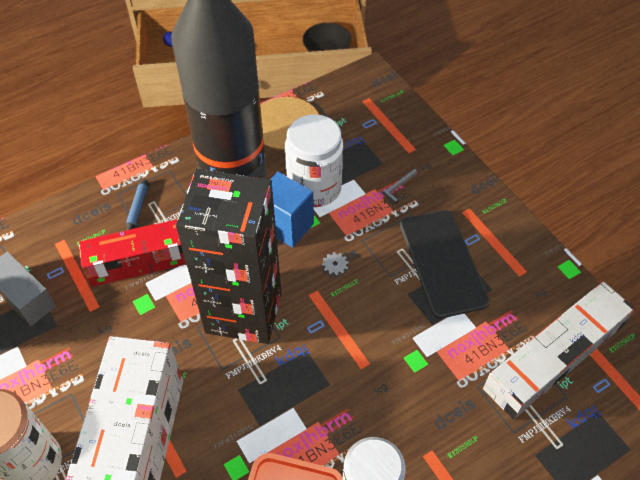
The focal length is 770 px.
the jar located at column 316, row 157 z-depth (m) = 0.902
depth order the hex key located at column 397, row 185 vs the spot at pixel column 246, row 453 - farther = hex key located at column 397, row 185
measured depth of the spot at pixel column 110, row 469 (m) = 0.703
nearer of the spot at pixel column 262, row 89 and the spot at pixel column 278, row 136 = spot at pixel column 278, row 136
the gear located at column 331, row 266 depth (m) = 0.924
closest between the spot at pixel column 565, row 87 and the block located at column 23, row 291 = block located at column 23, row 291
